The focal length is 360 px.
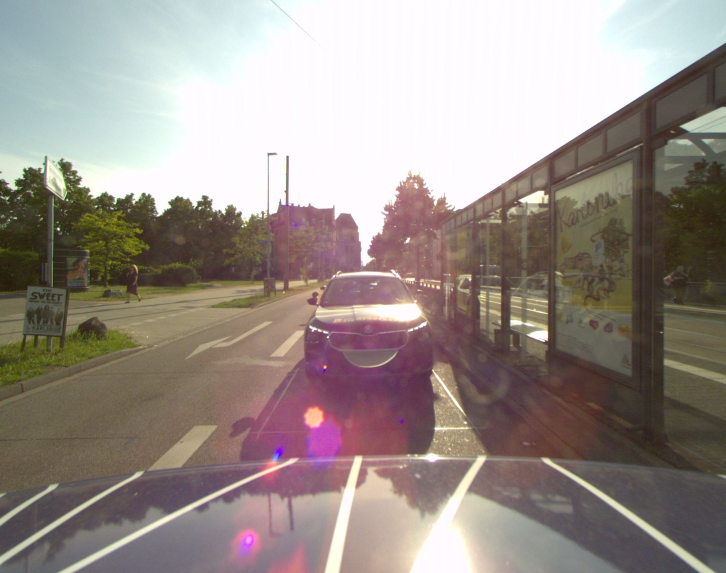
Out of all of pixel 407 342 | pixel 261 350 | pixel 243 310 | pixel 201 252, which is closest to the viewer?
pixel 407 342

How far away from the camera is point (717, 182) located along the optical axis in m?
4.10

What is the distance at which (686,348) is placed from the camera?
8.40m

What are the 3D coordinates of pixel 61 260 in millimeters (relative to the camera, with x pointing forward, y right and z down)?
(20903, -17485, -1517)

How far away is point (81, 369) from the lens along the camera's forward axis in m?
6.27

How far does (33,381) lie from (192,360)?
7.68 ft

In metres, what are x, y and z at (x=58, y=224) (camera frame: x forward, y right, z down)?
(40.48, -34.30, -7.04)

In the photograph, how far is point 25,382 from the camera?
17.8 feet

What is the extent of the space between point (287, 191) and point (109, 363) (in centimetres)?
2492

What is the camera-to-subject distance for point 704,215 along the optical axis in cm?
3747

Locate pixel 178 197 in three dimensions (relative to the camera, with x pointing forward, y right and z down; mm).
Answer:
(52599, -27044, -13040)

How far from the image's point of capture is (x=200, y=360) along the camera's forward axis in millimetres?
7209

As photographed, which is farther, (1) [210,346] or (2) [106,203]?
(2) [106,203]

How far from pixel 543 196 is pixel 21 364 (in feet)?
27.9

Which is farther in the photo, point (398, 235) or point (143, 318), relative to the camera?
point (398, 235)

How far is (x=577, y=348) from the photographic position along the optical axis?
3.53m

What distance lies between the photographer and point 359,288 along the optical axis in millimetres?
6029

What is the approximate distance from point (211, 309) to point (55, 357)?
9227mm

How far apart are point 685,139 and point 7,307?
21045 millimetres

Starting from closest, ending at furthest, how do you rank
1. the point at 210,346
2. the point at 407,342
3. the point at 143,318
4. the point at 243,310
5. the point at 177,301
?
the point at 407,342 < the point at 210,346 < the point at 143,318 < the point at 243,310 < the point at 177,301

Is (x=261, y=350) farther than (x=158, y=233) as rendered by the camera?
No

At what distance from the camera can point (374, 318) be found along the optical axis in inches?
202

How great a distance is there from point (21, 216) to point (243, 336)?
139ft
